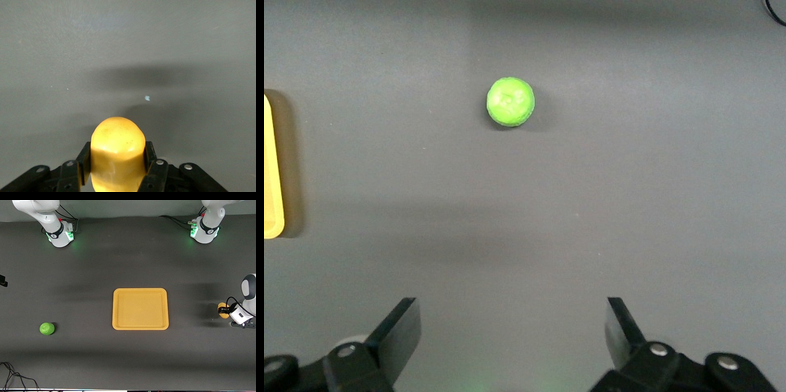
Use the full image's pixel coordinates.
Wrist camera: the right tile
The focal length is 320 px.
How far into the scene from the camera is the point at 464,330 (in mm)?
627

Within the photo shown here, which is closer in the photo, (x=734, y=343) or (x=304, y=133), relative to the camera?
(x=304, y=133)

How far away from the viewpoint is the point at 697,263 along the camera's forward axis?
0.58 metres

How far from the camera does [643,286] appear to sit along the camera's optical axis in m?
0.60

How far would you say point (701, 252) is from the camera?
577 mm

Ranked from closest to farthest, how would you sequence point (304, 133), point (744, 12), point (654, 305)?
point (744, 12), point (304, 133), point (654, 305)

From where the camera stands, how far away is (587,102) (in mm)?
519

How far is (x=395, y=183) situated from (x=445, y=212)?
103mm

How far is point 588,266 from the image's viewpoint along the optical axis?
589 mm

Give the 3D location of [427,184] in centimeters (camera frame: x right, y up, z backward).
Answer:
(-17.6, 2.3, -55.9)

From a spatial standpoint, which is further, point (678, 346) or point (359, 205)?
point (678, 346)

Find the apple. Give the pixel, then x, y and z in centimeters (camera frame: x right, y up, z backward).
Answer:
(510, 100), at (-2.5, 13.8, -45.2)

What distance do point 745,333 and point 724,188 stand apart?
303mm

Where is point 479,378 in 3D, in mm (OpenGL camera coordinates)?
(-99, -378, -653)

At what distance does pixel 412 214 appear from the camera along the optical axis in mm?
572

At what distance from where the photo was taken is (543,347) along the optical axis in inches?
24.89

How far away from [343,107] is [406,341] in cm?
52.0

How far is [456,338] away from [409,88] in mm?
480
